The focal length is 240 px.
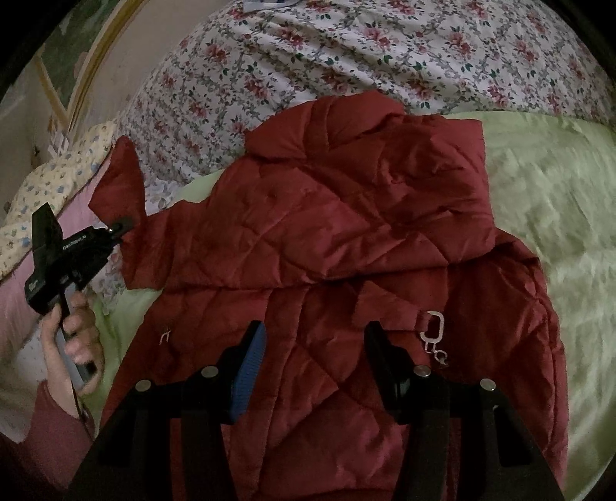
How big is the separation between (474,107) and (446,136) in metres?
0.219

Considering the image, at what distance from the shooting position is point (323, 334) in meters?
0.184

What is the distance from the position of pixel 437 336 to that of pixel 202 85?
54.5cm

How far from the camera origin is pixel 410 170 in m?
0.202

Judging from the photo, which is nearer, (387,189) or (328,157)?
(387,189)

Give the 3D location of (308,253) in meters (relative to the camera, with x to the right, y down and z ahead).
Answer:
(-0.003, -0.010, 0.211)

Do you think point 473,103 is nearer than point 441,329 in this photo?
No

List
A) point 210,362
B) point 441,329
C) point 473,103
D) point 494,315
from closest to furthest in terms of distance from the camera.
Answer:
point 494,315 < point 441,329 < point 210,362 < point 473,103

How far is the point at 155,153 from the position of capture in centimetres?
49.7

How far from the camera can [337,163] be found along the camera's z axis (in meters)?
0.255

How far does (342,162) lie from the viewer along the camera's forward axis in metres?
0.250

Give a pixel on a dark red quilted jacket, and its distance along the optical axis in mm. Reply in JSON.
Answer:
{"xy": [347, 239], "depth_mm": 207}

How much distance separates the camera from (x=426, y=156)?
188 millimetres

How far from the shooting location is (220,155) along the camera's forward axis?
480 millimetres

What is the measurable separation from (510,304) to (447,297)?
51 millimetres

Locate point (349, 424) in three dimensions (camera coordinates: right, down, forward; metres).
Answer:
(0.024, 0.103, 0.126)

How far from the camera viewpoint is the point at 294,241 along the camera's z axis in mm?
221

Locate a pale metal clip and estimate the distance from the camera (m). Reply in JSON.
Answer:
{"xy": [434, 332], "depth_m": 0.144}
